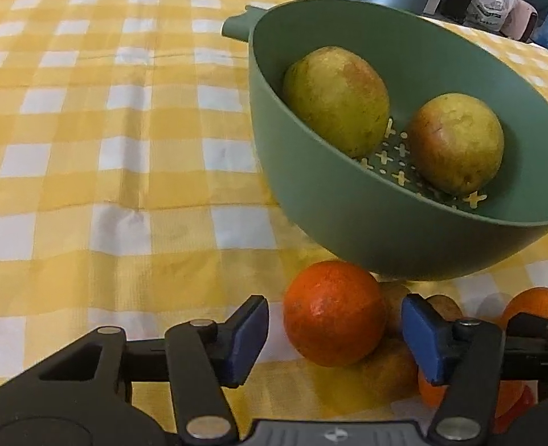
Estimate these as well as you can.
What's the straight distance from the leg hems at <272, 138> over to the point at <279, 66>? no leg hems visible
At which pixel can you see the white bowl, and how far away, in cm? not in view
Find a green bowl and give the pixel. <532, 130>
